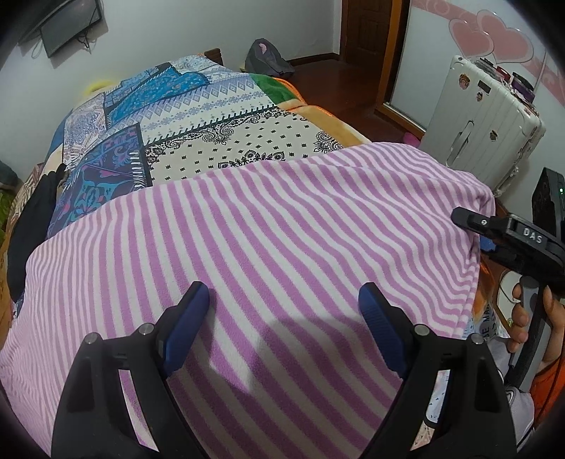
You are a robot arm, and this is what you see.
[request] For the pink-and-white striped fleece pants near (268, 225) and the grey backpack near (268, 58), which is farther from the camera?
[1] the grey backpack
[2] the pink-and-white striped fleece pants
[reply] [1]
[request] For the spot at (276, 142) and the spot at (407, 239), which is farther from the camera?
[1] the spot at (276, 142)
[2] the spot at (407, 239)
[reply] [1]
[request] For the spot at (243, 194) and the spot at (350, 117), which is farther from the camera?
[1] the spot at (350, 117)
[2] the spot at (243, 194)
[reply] [1]
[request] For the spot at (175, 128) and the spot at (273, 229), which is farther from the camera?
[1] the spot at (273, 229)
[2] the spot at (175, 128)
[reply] [2]
